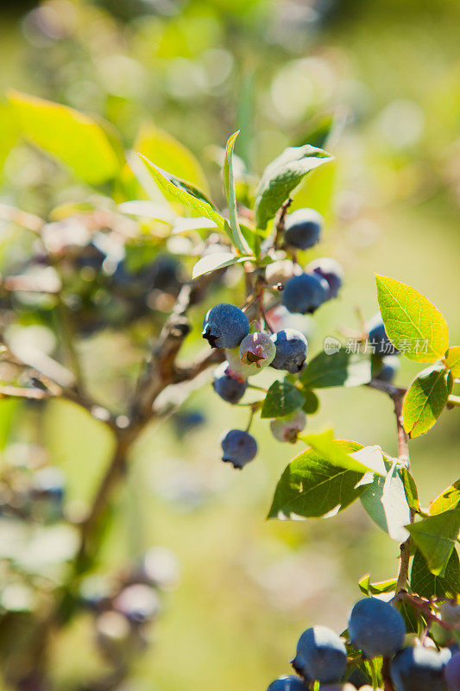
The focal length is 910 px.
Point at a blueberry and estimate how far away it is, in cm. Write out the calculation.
Position in the image: (376, 628)
Edge pixels: (356, 602), (395, 652)
Size in pixels = sqrt((395 - 356)^2 + (652 - 602)^2) = 63 px
Physical size ≈ 1.5 cm
Distance from the camera = focal length * physical size / size in pixels = 910 * 1.5 / 63 = 21.7 cm
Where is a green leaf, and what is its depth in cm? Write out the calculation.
Position in the image: (233, 197)
Edge pixels: (232, 134), (240, 252)
Size in pixels = sqrt((240 - 232)^2 + (252 - 134)^2) = 118 px
Physical size ≈ 3.0 cm
Distance from the camera = focal length * physical size / size in pixels = 910 * 3.0 / 118 = 23.1 cm
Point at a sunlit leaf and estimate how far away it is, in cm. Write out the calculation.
Position in the image: (66, 136)
Edge pixels: (8, 94), (117, 173)
Size in pixels = sqrt((117 - 8)^2 + (173 - 94)^2) = 135 px
Physical size ≈ 4.7 cm
Distance from the camera = focal length * physical size / size in pixels = 910 * 4.7 / 135 = 31.7 cm
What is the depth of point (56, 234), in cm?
33.9
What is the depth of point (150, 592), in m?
0.422
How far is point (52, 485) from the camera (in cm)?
39.2
